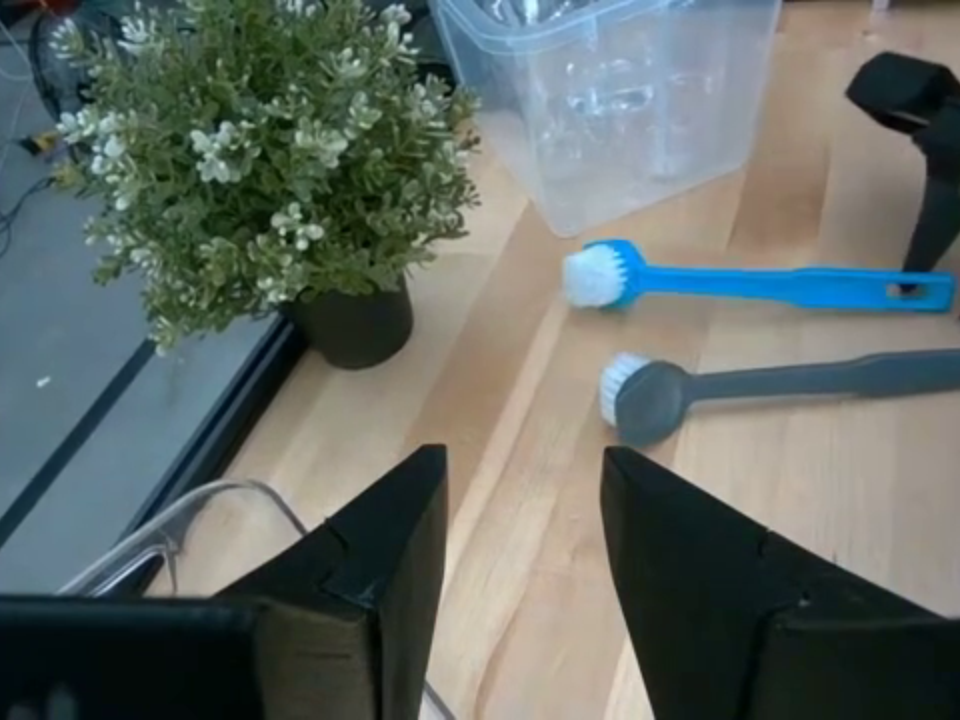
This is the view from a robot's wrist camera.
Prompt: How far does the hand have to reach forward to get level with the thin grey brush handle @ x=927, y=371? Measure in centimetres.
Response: approx. 18.3 cm

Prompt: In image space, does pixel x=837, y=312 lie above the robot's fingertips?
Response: yes

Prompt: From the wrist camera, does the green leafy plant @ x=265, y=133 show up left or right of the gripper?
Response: left

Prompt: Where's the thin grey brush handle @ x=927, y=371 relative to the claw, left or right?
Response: right

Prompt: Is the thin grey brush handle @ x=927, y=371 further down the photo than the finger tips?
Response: no

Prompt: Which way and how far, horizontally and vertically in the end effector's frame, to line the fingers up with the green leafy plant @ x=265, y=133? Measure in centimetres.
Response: left 8.9 cm; up 5.5 cm

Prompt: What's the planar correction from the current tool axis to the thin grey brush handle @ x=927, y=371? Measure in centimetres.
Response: right 20.6 cm; down 4.8 cm

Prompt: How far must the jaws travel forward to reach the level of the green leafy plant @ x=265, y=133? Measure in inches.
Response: approx. 7.1 in

